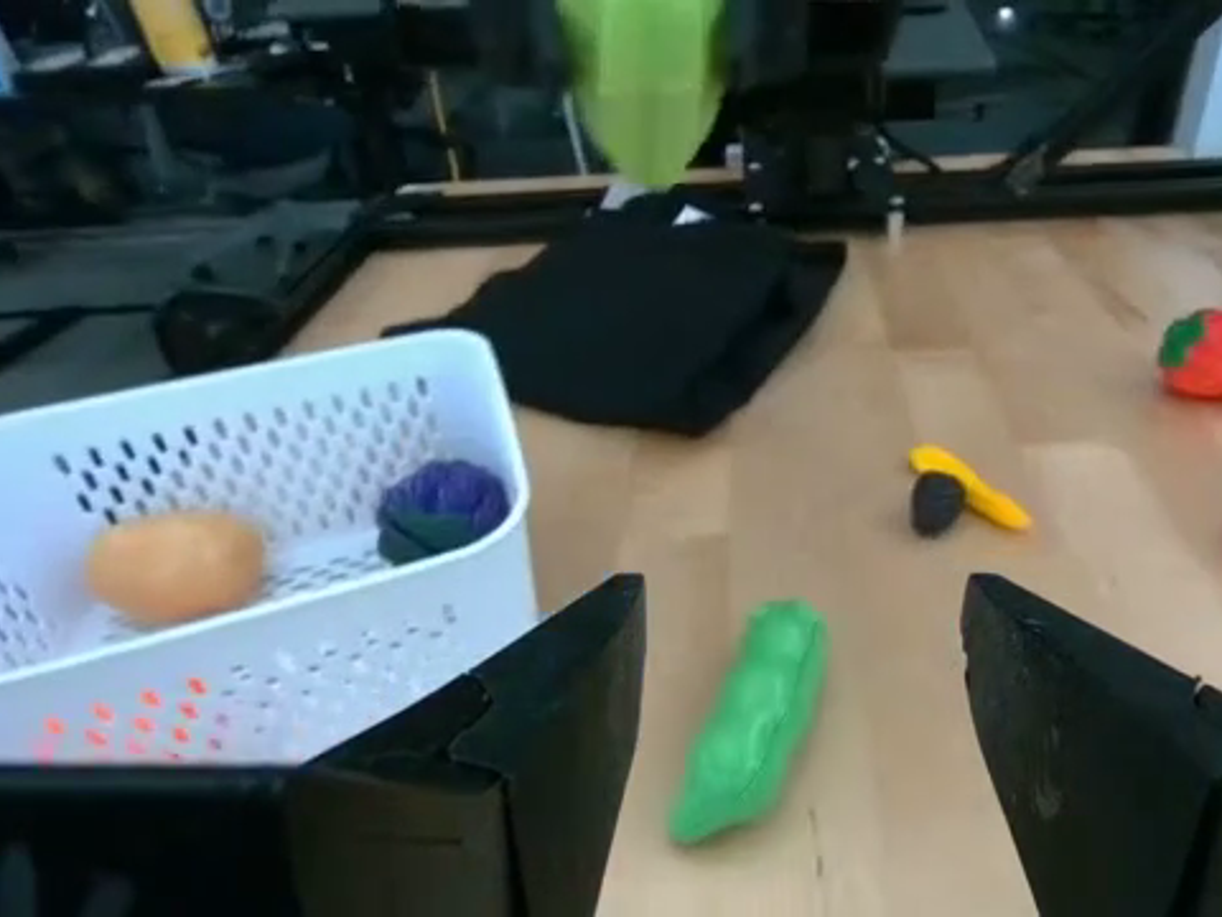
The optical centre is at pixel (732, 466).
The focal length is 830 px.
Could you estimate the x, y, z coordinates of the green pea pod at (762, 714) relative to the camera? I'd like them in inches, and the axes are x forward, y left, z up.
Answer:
(9.6, -0.3, -2.9)
